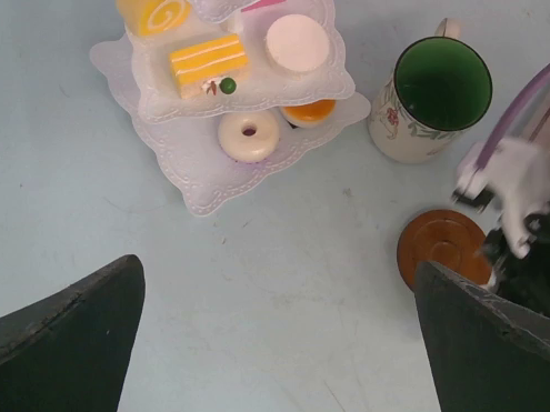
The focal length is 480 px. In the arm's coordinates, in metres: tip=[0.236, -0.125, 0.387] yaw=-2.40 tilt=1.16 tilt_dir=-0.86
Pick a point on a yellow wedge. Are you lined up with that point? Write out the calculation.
Yellow wedge: at (210, 57)
Where the gripper would land if lowered vertically: (251, 325)
Gap right in the image ≈ -0.041 m
Gap up in the image ≈ 0.218 m
Image right, in the arm's axes = (cos(yaw), sin(yaw)) = (cos(-2.40), sin(-2.40)) = (-0.737, -0.675)
Image up, in the arm's axes = (-sin(yaw), cos(yaw)) = (0.675, -0.737)
Move = gap right · image right + gap up · image up = -0.041 · (-0.737, -0.675) + 0.218 · (0.675, -0.737) = (0.177, -0.133) m
Target = tip + move = (0.236, -0.125) + (0.177, -0.133) = (0.413, -0.258) m
Length of the move = √(0.177² + (-0.133)²) = 0.221 m
Lined up (within 0.02 m)? 0.221 ≥ 0.02, so no
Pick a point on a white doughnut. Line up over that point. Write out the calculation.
White doughnut: at (248, 136)
Where the gripper would land if lowered vertically: (251, 325)
Gap right in the image ≈ -0.008 m
Gap up in the image ≈ 0.204 m
Image right, in the arm's axes = (cos(yaw), sin(yaw)) = (cos(-2.40), sin(-2.40)) = (-0.737, -0.675)
Image up, in the arm's axes = (-sin(yaw), cos(yaw)) = (0.675, -0.737)
Move = gap right · image right + gap up · image up = -0.008 · (-0.737, -0.675) + 0.204 · (0.675, -0.737) = (0.144, -0.145) m
Target = tip + move = (0.236, -0.125) + (0.144, -0.145) = (0.380, -0.270) m
Length of the move = √(0.144² + (-0.145)²) = 0.204 m
Lined up to begin with (within 0.02 m)? 0.204 ≥ 0.02, so no
